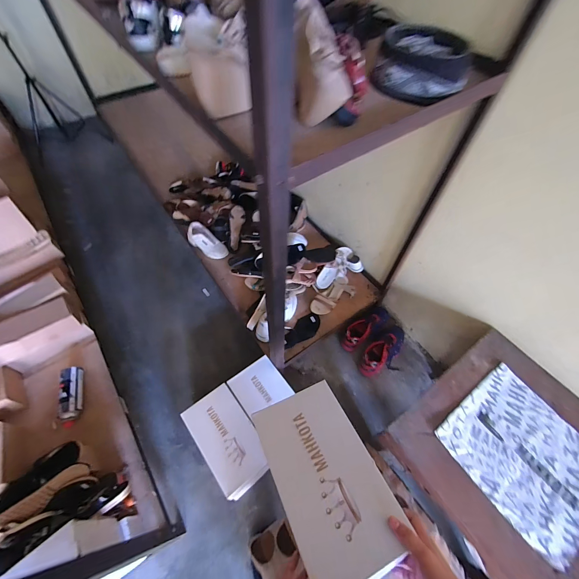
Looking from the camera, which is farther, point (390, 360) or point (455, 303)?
point (390, 360)

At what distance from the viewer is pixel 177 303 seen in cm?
135.2

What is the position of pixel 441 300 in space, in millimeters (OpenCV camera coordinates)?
(549, 41, 1035)

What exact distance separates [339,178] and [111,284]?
1157mm

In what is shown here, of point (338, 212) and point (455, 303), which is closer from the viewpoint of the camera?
point (455, 303)

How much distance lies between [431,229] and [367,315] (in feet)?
1.607

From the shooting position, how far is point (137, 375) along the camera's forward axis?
1.131 meters

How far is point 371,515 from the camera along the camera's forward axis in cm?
43.6

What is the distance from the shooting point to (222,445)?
0.874 m

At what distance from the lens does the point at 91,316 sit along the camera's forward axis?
1.260m

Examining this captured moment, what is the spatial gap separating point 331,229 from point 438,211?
1.894 feet

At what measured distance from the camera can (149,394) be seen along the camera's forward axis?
3.620 feet

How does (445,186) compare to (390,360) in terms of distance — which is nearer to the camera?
(445,186)

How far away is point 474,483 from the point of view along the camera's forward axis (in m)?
0.681

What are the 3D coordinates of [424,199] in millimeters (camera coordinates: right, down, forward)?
(425, -285, 901)

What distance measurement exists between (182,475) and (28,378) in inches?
25.74

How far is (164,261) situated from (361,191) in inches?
39.73

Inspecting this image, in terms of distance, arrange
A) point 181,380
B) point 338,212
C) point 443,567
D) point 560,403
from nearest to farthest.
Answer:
1. point 443,567
2. point 560,403
3. point 181,380
4. point 338,212

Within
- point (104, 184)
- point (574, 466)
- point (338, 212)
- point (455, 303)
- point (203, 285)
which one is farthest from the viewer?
point (104, 184)

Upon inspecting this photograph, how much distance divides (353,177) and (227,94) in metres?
0.762

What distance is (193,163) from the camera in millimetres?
1814

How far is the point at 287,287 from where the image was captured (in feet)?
3.888

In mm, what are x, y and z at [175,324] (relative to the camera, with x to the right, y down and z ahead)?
(-505, 157, 1271)
